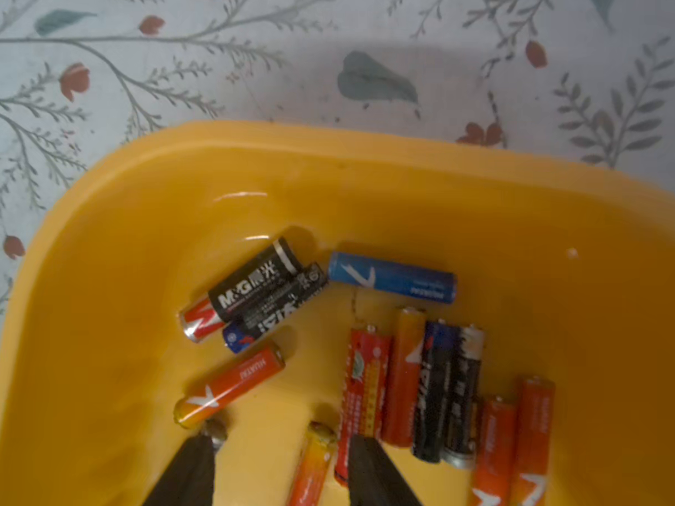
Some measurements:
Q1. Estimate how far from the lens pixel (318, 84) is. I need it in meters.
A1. 0.153 meters

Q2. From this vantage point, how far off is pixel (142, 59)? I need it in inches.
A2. 6.1 inches

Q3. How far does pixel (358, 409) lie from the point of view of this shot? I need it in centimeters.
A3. 12.9 centimeters

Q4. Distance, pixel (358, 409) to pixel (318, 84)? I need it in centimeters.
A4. 11.7 centimeters

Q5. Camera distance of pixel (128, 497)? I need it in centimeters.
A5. 13.4 centimeters

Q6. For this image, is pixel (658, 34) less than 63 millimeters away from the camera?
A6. no

